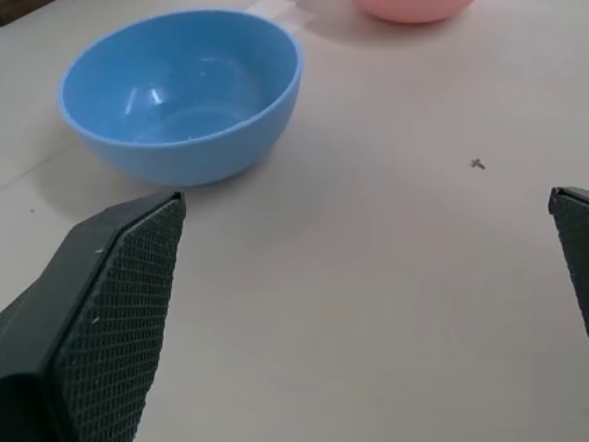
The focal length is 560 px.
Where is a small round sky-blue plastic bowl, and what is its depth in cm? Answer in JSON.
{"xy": [181, 94], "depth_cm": 34.5}
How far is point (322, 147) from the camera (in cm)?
31.8
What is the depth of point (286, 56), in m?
0.312
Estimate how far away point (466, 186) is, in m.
0.291
